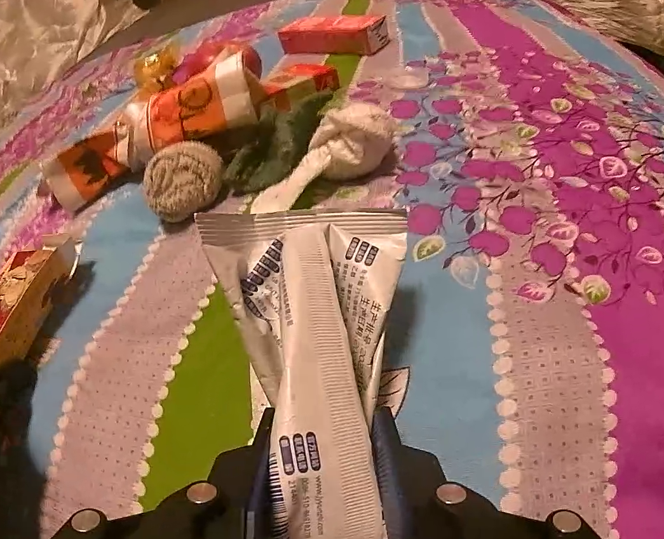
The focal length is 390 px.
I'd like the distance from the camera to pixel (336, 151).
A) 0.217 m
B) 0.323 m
A
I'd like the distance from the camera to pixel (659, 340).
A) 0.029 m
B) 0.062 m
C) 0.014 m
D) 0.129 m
D
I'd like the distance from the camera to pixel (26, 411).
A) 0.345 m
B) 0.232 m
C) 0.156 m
C
